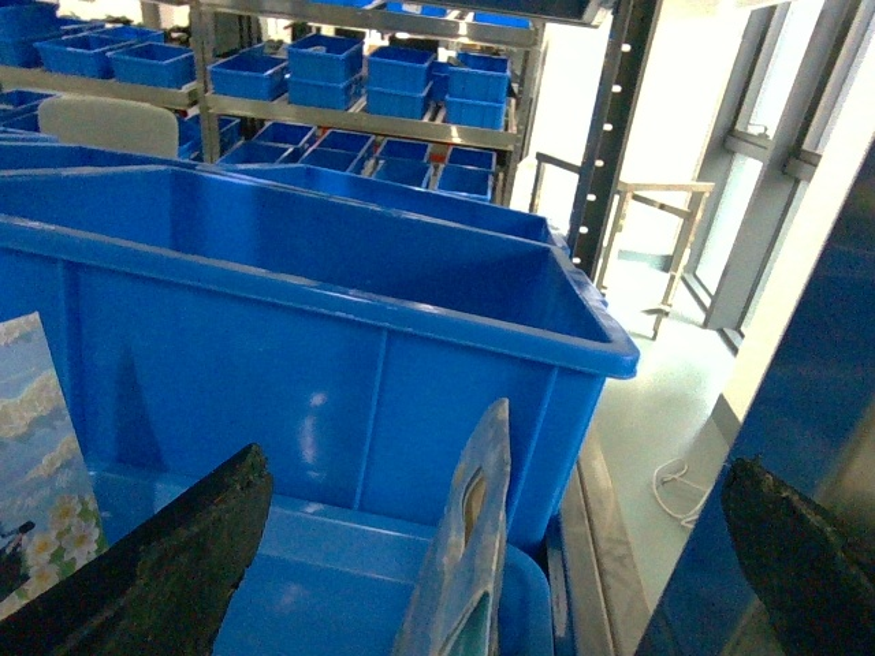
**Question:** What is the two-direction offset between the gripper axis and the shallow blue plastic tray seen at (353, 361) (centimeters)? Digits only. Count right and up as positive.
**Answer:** (-6.8, -10.3)

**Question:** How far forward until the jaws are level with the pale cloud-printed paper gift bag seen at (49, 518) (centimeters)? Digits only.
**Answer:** 10.9

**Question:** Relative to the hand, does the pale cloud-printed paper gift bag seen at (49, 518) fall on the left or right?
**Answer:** left

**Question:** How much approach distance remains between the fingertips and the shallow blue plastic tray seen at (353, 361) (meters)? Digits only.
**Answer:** 0.196

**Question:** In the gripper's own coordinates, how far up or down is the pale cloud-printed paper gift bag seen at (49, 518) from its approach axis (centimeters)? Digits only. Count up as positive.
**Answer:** -14.2

